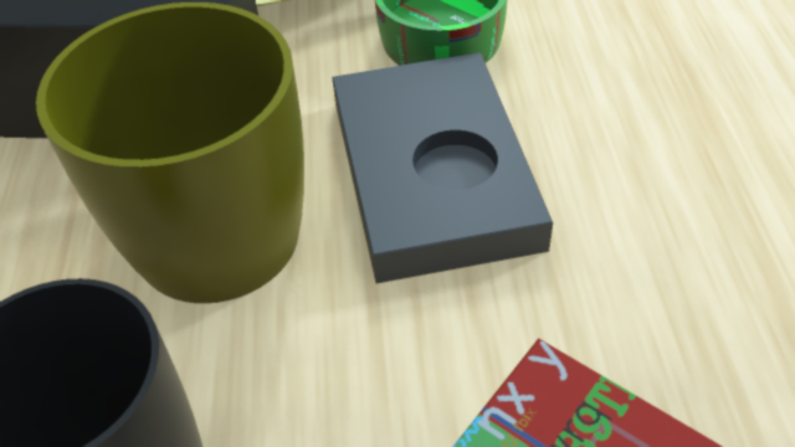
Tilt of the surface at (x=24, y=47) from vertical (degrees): 0°
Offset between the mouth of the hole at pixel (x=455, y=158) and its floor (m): 0.009 m
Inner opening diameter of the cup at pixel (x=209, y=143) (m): 0.076 m
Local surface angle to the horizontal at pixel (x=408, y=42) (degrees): 88°
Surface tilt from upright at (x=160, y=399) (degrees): 0°
